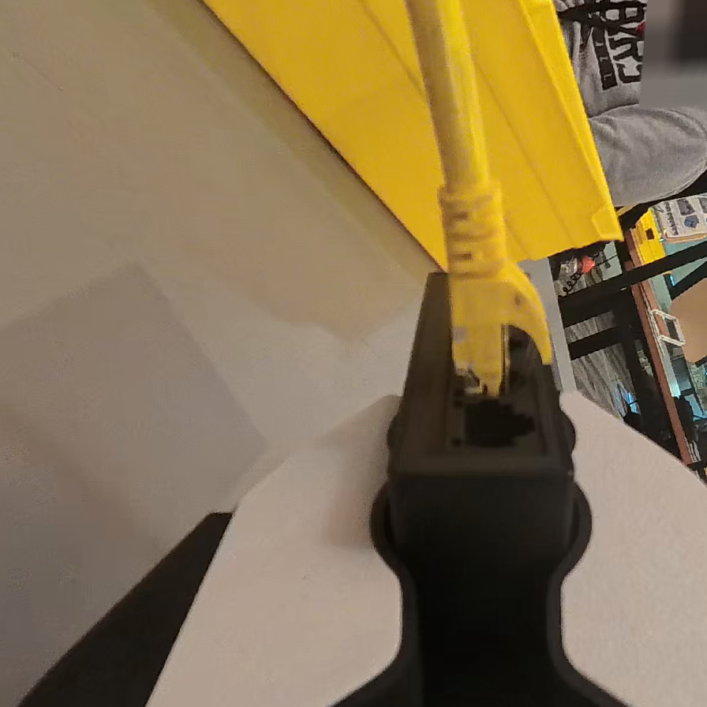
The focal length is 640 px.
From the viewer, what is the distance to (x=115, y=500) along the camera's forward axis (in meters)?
0.149

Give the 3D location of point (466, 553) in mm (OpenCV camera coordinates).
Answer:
(15, 27, 80)

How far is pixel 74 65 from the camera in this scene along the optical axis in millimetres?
196

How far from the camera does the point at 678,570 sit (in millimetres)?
73

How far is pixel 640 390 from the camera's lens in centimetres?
246.2

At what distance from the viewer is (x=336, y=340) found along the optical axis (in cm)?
25.4

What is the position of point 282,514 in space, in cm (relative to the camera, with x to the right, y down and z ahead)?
(-0.9, 2.4, 9.4)

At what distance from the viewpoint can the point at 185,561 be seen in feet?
0.288

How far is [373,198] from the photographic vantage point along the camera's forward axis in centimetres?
34.0

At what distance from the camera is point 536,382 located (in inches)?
3.58

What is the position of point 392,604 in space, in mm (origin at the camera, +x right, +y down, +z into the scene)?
(5, 31, 75)

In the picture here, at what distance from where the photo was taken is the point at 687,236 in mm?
3218
